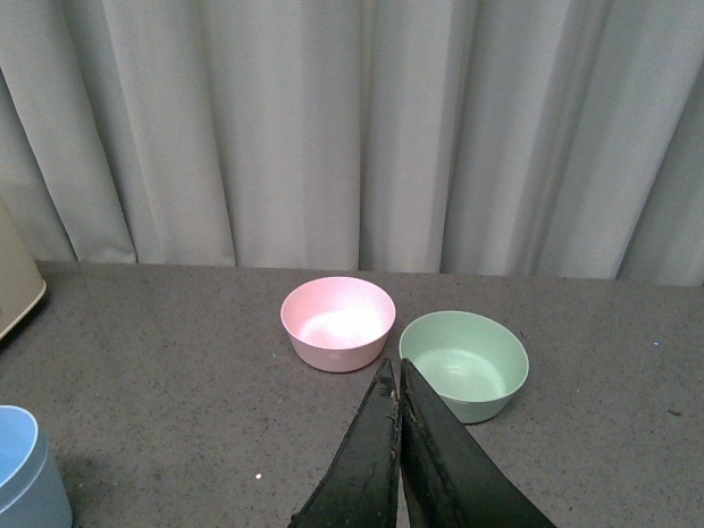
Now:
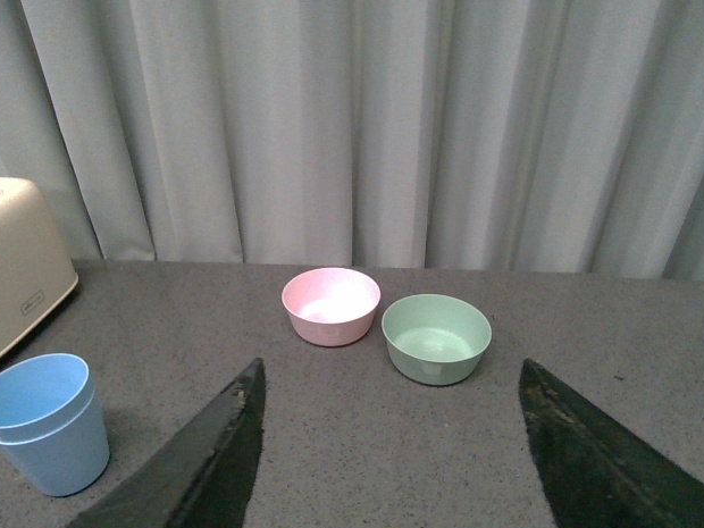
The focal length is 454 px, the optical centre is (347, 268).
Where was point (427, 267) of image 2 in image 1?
[443, 271]
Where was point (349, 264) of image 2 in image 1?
[355, 267]
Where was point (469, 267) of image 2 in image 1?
[490, 271]
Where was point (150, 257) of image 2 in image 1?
[130, 259]
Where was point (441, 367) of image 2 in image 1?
[470, 404]
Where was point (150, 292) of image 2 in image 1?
[129, 302]
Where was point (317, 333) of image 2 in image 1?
[322, 357]
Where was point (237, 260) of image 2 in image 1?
[229, 263]
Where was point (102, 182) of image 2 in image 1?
[71, 176]
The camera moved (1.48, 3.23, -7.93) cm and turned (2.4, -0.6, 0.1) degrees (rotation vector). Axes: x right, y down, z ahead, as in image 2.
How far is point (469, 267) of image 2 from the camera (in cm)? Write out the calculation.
Match in image 1: (490, 271)
Lens distortion: small
Corrected for the turn = (490, 271) rotated by (-2.4, 0.6, -0.1) degrees = (495, 290)
Disparity in x = 495 - 469 = 26 px
Pixels from centre = 495 - 347 = 148 px
Depth = (focal length * move right - pixels from centre * move ahead) / disparity = (454 * 1.48 - 148 * (-7.93)) / 26 = (671.92 - (-1173.64)) / 26 = 1845.56 / 26 = 71.0 cm
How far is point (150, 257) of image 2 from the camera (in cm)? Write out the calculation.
Match in image 1: (130, 259)
Lens distortion: small
Corrected for the turn = (130, 259) rotated by (-2.4, 0.6, -0.1) degrees = (136, 278)
Disparity in y = 278 - 257 = 21 px
Pixels from centre = 278 - 268 = 10 px
Depth = (focal length * move down - pixels from centre * move ahead) / disparity = (454 * 3.23 - 10 * (-7.93)) / 21 = (1466.42 - (-79.3)) / 21 = 1545.72 / 21 = 73.6 cm
